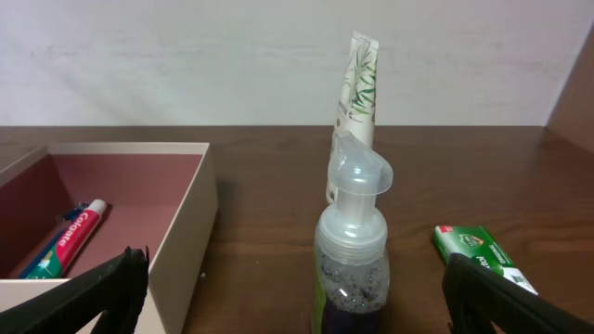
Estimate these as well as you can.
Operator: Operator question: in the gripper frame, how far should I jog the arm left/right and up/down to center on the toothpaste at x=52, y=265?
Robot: The in-plane displacement from the gripper axis to the toothpaste at x=52, y=265 amounts to 9 inches to the left and 5 inches down.
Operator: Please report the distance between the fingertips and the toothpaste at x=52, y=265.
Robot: The fingertips are 12 inches from the toothpaste at x=52, y=265.
